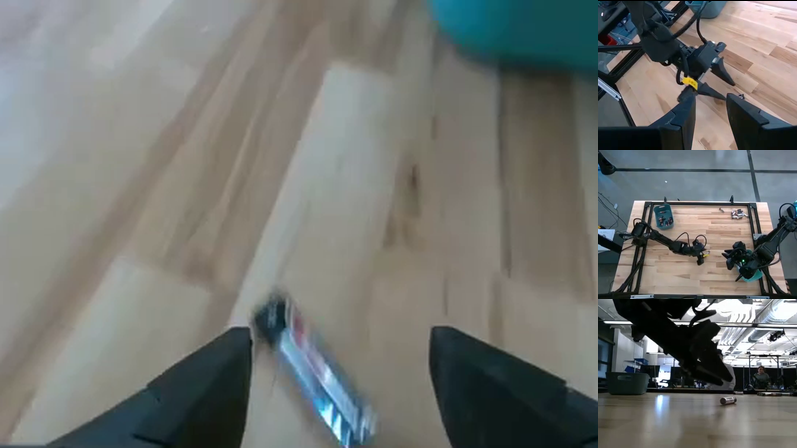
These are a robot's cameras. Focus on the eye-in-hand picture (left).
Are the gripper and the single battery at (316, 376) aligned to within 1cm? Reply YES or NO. NO
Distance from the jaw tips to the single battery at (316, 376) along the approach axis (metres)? 0.031
